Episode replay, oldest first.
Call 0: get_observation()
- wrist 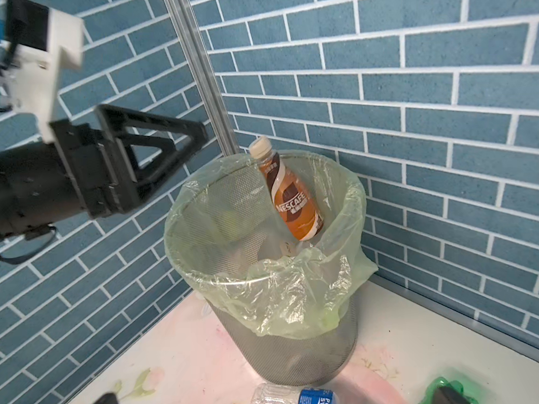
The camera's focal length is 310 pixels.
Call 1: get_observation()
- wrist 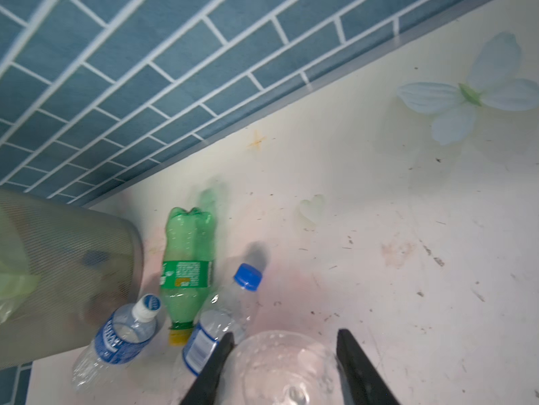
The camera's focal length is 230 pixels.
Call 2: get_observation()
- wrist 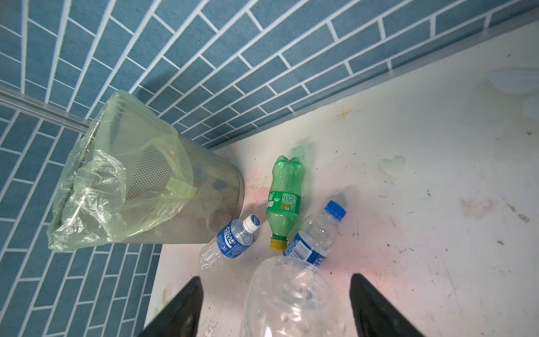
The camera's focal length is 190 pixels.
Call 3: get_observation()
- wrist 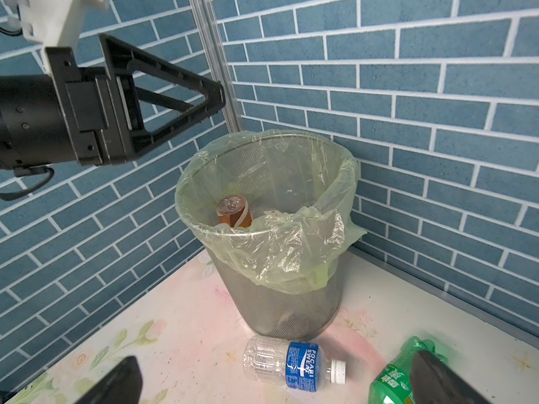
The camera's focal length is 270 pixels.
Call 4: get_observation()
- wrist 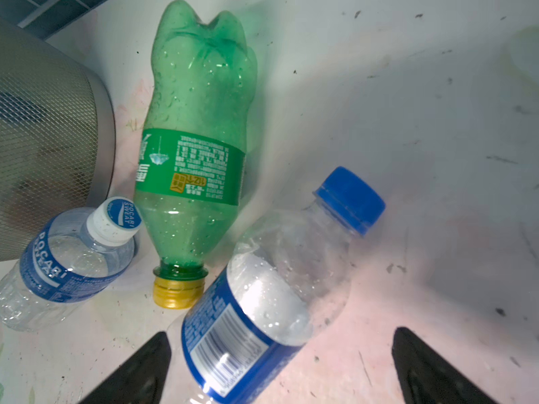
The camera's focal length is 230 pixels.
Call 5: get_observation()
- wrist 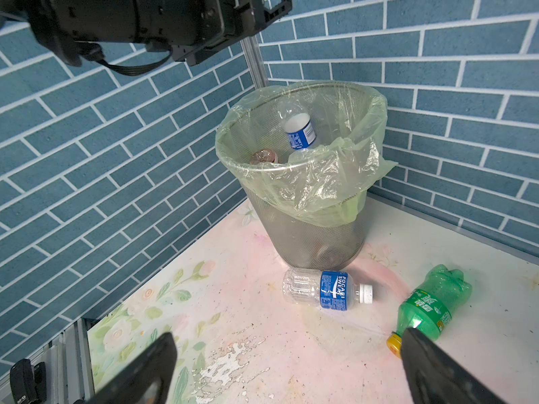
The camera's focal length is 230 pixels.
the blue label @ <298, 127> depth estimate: 0.394 metres.
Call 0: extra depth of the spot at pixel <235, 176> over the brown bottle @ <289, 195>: 0.083 metres.
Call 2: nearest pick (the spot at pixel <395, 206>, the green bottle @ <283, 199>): The spot at pixel <395, 206>.
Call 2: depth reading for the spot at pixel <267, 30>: 0.308 metres.
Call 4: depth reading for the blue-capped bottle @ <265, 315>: 0.095 metres.
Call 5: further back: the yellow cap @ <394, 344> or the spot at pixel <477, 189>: The spot at pixel <477, 189>.
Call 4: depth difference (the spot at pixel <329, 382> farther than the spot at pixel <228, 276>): 0.023 metres.
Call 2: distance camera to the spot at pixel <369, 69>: 0.364 metres.
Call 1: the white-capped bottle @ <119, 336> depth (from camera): 0.313 metres.
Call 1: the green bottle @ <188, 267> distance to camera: 0.288 metres.
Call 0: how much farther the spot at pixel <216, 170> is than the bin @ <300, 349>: 0.089 metres.
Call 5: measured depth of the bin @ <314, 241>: 0.415 metres.
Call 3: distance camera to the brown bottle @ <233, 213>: 0.486 metres.
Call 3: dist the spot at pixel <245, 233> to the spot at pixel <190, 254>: 0.544 metres.
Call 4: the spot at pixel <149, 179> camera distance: 0.122 metres.
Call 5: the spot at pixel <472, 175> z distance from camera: 0.395 metres.
